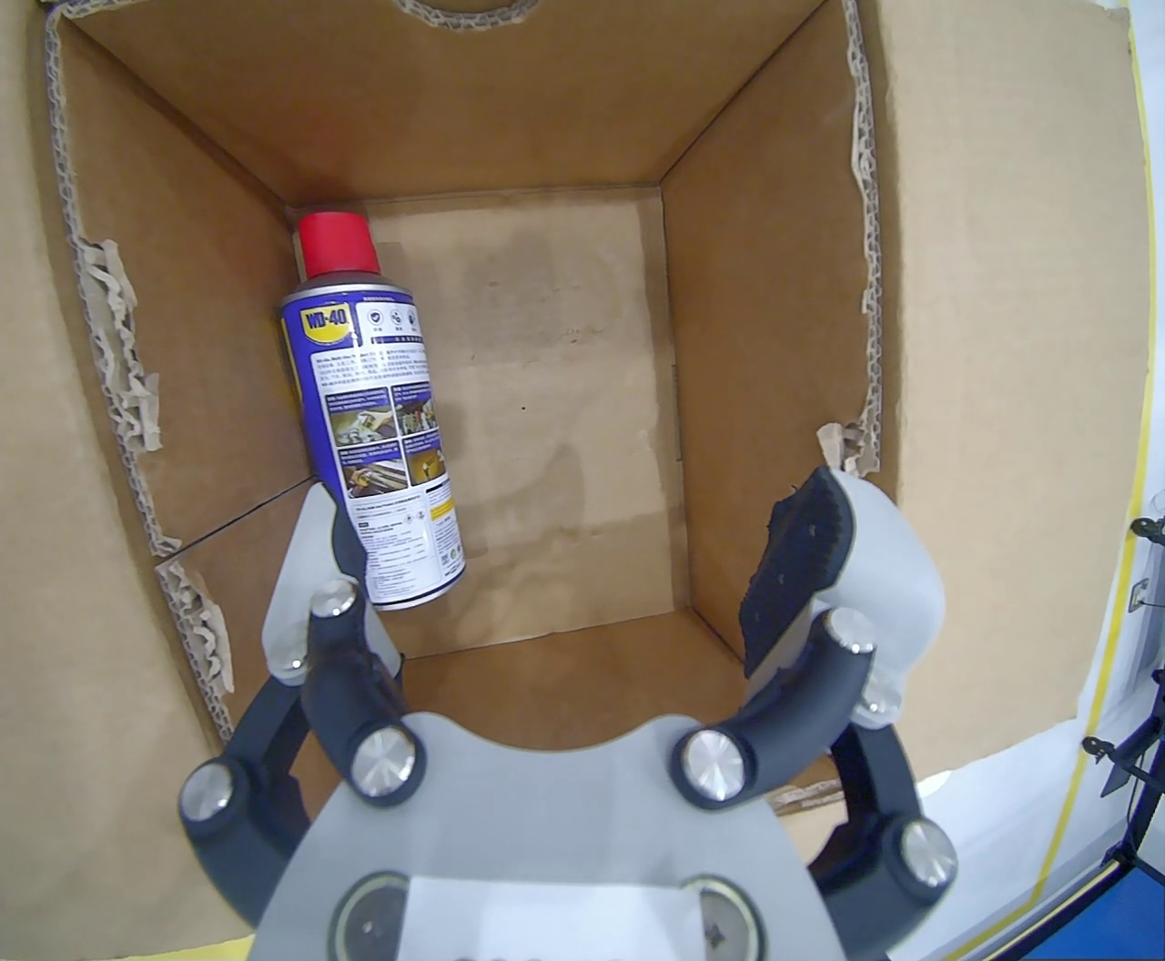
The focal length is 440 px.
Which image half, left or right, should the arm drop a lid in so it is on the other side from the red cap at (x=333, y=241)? right
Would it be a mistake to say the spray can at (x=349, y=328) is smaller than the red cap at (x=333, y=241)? yes
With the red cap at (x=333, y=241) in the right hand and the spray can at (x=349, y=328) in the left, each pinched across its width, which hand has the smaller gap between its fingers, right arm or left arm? right arm
